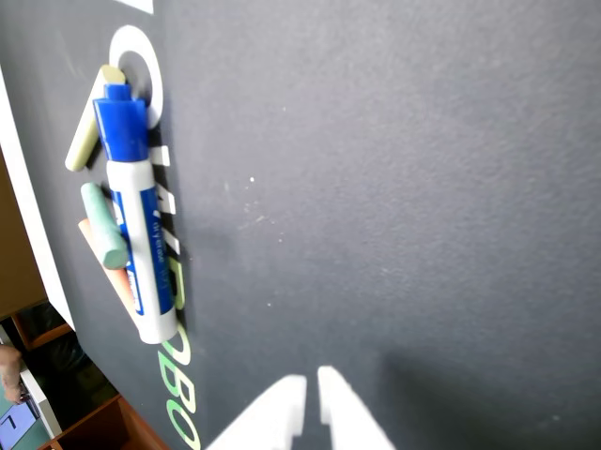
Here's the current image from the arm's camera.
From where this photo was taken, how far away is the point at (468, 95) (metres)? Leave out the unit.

0.062

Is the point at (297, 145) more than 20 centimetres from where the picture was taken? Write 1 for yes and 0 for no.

0

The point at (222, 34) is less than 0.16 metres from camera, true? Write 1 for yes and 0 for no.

1

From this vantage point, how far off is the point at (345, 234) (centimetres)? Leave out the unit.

9.0

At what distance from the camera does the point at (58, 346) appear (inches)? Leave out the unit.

57.0

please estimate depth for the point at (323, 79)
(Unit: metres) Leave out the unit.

0.079

